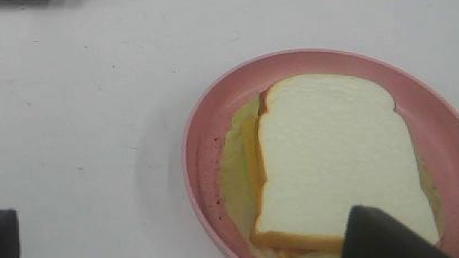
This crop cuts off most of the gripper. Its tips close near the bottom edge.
To center on the pink plate at (209, 193), the arm must translate right.
In the pointing direction, the distance still to close between the jaws and the pink plate at (209, 193) is 9.6 inches.
